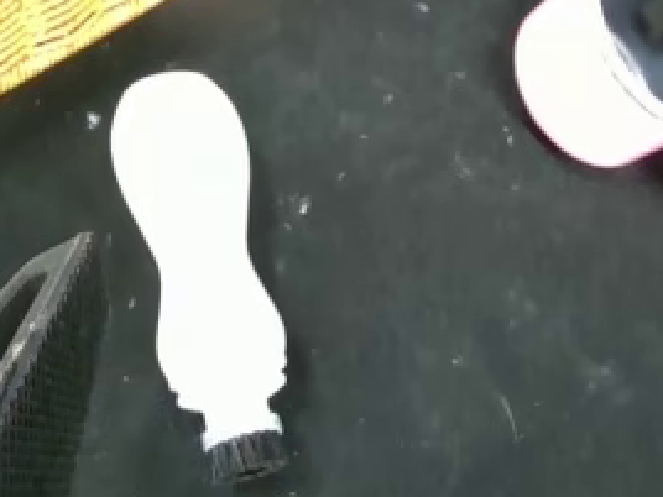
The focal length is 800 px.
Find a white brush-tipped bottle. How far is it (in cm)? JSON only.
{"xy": [179, 134], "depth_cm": 28.8}
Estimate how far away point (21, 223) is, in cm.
29.8
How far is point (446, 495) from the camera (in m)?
0.288
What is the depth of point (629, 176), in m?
0.359
